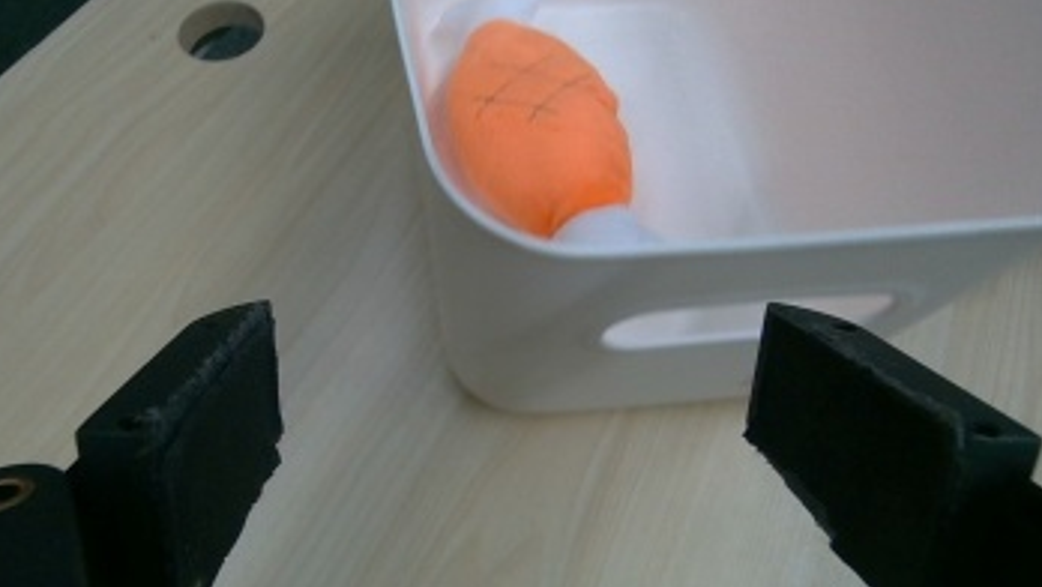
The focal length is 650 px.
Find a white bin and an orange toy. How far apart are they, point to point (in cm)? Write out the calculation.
White bin: at (848, 76), depth ≈ 27.1 cm
Orange toy: at (531, 100), depth ≈ 27.4 cm
Gap across the image ≈ 13.4 cm
Depth gap = 27.4 - 27.1 = 0.3 cm
Distance = √(gap across the image² + depth gap²) = √(13.4² + 0.3²) = 13.4 cm
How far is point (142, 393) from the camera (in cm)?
7.0
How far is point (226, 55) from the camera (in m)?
0.38
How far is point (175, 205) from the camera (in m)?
0.32
